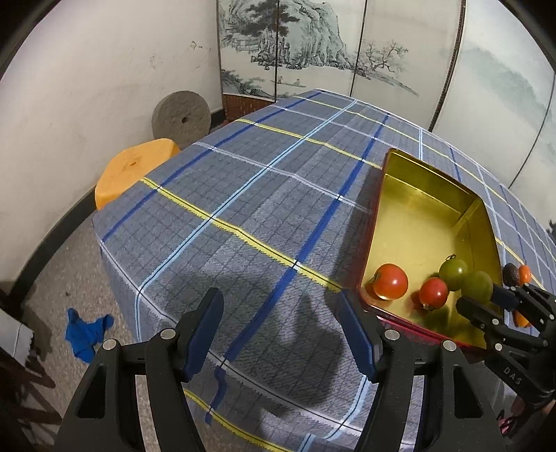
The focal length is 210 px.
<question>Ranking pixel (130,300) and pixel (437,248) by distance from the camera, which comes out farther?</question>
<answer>pixel (437,248)</answer>
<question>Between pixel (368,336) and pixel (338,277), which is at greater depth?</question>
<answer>pixel (338,277)</answer>
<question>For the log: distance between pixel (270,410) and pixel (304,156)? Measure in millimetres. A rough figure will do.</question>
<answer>307</answer>
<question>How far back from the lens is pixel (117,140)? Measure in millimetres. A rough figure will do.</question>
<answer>954</answer>
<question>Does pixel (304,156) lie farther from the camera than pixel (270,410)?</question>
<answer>yes</answer>
